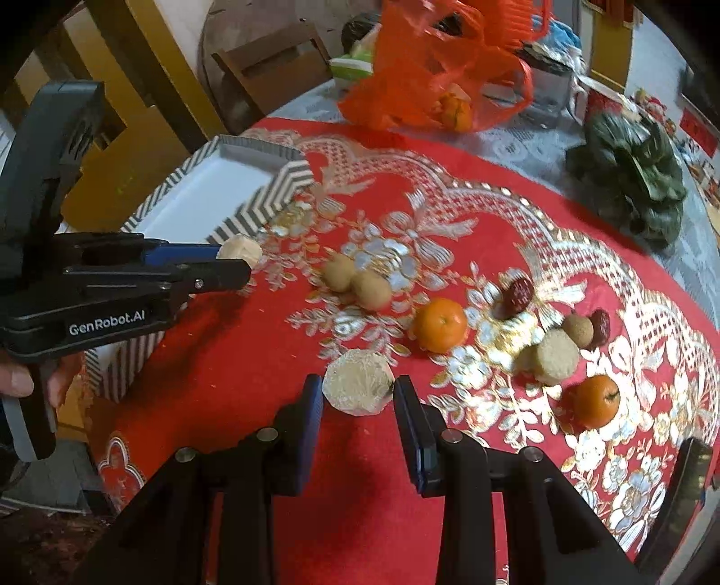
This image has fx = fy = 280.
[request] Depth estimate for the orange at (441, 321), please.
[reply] 5.9 in
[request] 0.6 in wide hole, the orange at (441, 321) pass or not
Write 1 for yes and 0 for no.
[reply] 0
